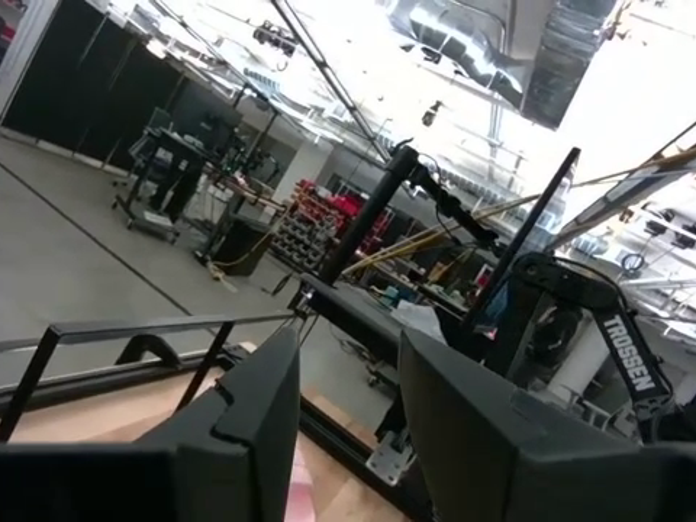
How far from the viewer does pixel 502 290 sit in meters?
1.049

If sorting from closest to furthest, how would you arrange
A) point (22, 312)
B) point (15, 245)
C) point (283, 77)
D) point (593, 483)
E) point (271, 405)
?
point (593, 483) → point (271, 405) → point (22, 312) → point (15, 245) → point (283, 77)

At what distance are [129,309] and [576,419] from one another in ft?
9.803

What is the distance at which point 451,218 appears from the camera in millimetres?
1272

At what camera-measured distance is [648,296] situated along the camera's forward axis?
467.4 cm

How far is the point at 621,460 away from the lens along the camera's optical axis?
0.044 meters

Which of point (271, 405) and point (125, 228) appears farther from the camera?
point (125, 228)

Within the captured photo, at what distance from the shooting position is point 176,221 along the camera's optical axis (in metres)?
4.547

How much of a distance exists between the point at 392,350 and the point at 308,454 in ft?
1.390

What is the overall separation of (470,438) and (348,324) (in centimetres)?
102.4

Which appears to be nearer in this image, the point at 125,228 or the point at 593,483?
the point at 593,483

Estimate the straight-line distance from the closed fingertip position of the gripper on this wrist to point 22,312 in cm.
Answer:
250.5

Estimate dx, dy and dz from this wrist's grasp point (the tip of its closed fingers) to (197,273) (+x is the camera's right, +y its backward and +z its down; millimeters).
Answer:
(-1346, -3986, 91)

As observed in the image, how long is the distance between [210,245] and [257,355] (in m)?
4.639

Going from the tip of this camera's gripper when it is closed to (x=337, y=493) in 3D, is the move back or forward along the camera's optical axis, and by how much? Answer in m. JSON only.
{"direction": "forward", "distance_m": 0.490}

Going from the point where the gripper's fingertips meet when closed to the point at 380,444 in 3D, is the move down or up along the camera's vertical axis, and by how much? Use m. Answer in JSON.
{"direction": "down", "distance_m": 0.277}

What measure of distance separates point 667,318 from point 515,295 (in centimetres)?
475.9

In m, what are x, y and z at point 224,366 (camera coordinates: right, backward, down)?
(-0.205, -0.757, 0.173)

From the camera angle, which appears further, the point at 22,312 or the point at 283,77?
the point at 283,77

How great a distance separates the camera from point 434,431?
85 mm

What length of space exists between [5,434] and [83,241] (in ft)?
11.458

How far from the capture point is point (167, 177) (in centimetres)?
453.9

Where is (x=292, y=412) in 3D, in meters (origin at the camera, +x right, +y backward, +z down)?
(-0.011, -0.086, 0.028)

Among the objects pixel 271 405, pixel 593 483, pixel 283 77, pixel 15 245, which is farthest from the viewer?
pixel 283 77

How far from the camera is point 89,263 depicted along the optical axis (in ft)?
9.845

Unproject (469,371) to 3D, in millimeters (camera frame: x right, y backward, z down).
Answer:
(20, -81, 19)

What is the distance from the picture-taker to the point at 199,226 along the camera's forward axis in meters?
4.898
